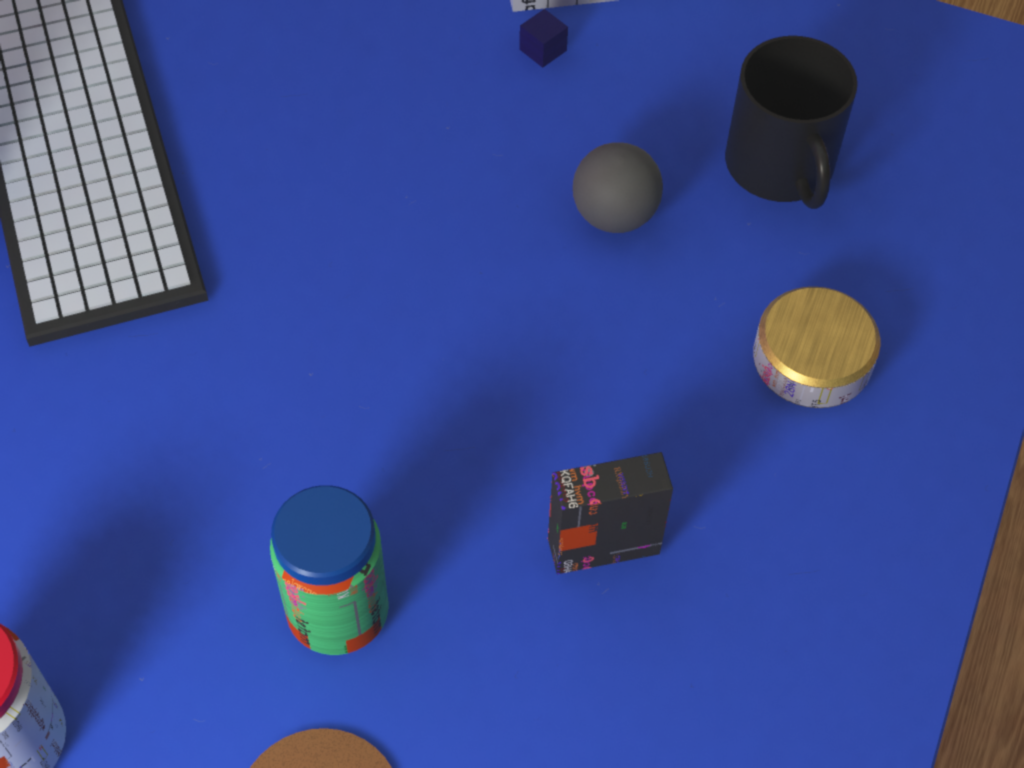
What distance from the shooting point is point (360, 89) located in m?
1.297

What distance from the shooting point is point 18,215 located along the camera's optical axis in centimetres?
120.4

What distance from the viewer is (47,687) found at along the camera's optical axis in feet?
3.202

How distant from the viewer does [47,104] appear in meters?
1.262

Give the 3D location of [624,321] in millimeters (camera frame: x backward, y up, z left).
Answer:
(-1182, 45, -82)

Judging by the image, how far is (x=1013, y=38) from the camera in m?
1.335

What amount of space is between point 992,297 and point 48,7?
77.4 cm

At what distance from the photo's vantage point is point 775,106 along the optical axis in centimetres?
127.2

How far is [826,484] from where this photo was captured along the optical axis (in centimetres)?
111.3

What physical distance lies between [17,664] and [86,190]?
0.432m

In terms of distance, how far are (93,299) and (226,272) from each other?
3.86 inches

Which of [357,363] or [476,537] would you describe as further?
[357,363]

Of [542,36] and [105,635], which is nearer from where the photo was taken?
[105,635]

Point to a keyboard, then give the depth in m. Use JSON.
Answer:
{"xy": [85, 174], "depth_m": 1.226}

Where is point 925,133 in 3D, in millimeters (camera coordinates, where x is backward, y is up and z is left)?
(-1280, 197, -325)

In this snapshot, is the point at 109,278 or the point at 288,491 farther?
the point at 109,278

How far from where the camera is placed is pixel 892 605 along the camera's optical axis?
41.98 inches

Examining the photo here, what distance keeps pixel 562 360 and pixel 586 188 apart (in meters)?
0.128

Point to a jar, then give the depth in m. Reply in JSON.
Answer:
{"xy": [329, 569], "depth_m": 0.946}
